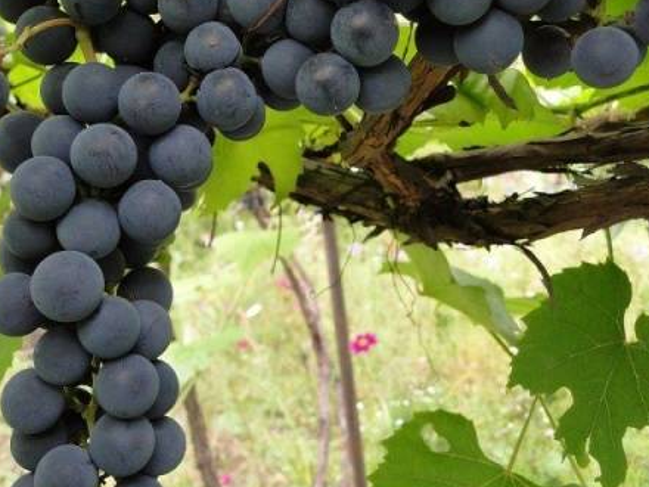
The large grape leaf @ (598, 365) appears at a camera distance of 47.2 cm.
